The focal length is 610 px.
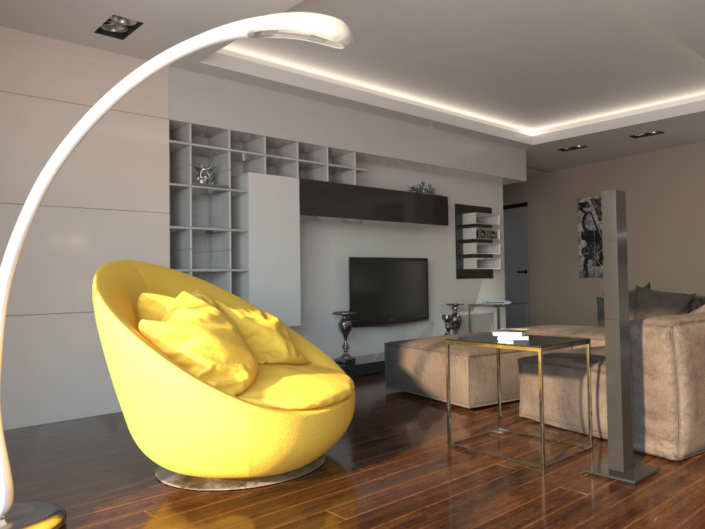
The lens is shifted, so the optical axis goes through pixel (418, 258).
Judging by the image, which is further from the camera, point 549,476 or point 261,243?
point 261,243

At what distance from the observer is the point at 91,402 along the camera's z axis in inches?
159

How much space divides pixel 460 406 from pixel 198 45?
2.92 m

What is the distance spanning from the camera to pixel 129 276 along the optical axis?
9.52ft

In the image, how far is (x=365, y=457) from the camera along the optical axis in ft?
9.89

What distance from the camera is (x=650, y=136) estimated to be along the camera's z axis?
7.07m

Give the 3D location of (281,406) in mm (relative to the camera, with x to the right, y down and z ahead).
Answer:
(-566, 605, 2484)

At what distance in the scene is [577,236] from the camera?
29.4ft

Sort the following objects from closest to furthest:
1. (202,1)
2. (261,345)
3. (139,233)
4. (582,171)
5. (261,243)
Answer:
1. (261,345)
2. (202,1)
3. (139,233)
4. (261,243)
5. (582,171)

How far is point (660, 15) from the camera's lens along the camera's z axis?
3781mm

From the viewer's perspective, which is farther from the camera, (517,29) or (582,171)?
(582,171)

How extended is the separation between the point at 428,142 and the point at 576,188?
337cm

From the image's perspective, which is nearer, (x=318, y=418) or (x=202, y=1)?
(x=318, y=418)

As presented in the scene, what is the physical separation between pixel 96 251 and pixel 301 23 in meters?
2.90

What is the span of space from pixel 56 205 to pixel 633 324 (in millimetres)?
3618

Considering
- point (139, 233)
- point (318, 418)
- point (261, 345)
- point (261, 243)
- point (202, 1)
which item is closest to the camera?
point (318, 418)

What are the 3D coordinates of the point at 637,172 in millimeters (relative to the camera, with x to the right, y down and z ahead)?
(2932, -1154, 8138)

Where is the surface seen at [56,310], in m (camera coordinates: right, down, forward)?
(-2.35, 0.34, 3.93)

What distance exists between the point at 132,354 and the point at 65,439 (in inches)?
65.8

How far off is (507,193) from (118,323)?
8390mm

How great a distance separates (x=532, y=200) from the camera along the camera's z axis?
382 inches

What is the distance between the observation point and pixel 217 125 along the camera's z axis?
4.76 m

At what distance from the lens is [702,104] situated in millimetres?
6019
